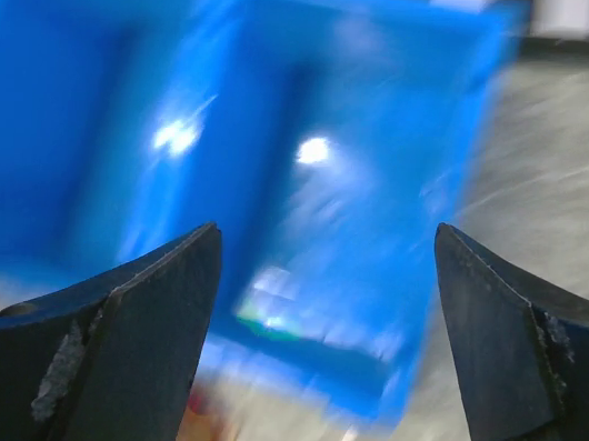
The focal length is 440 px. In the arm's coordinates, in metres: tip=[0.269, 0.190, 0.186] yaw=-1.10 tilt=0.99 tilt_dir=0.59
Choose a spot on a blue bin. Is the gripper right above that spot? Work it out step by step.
Blue bin: pixel (93, 164)
Spot straight below the gripper: (380, 229)
Offset right in the image ≈ -0.235 m
Offset up in the image ≈ 0.051 m
Image right, in the arm's axes = (cos(yaw), sin(yaw)) = (cos(-1.10), sin(-1.10)) = (0.454, -0.891)
Image up, in the arm's axes = (-sin(yaw), cos(yaw)) = (0.891, 0.454)
Move = offset right × image right + offset up × image up = -0.235 × (0.454, -0.891) + 0.051 × (0.891, 0.454) = (-0.061, 0.233) m
Target = tip + move = (0.269, 0.190) + (-0.061, 0.233) = (0.208, 0.423) m
Distance to move = √((-0.061)² + 0.233²) = 0.241 m
Lined up (within 0.02 m)? 0.241 ≥ 0.02, so no
